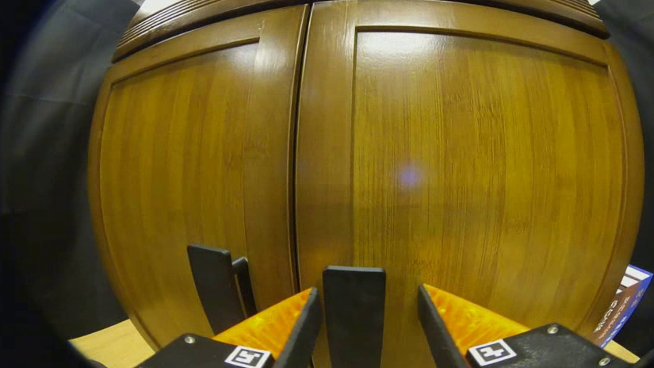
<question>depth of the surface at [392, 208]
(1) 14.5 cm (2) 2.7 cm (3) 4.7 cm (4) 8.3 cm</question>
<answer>1</answer>
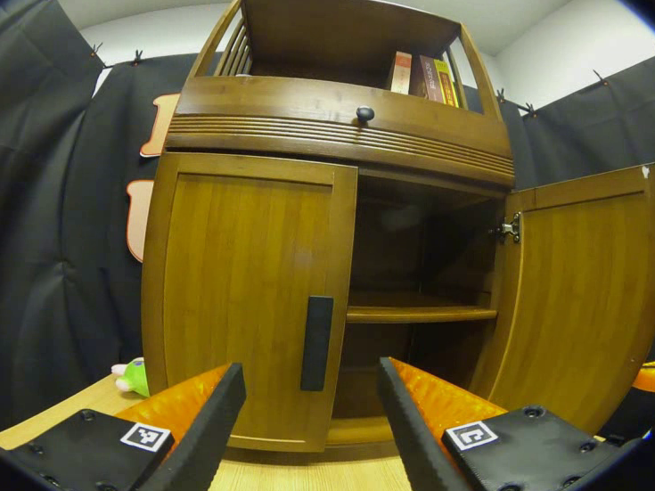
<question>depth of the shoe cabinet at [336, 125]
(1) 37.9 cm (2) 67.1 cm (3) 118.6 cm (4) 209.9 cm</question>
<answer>1</answer>
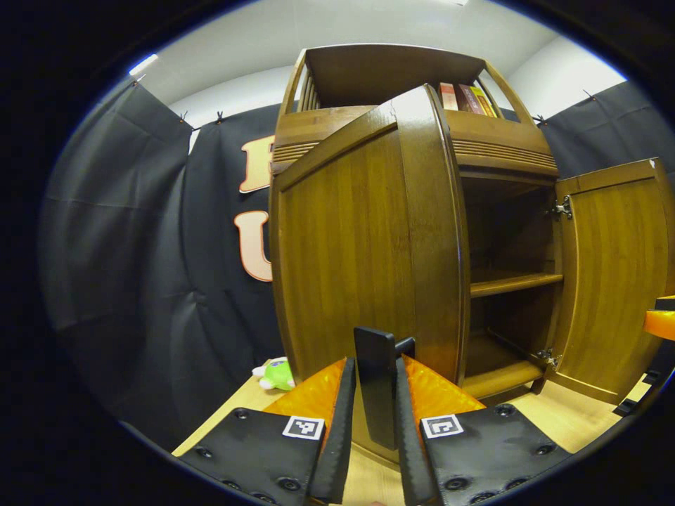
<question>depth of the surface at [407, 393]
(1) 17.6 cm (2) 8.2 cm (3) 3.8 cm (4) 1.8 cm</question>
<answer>2</answer>
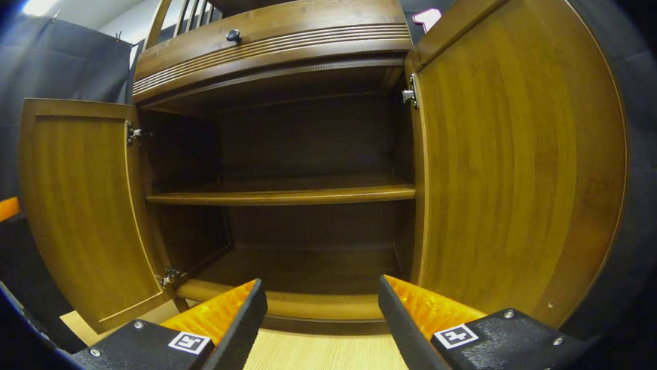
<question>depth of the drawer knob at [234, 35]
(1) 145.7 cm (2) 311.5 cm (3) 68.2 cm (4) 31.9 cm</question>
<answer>4</answer>
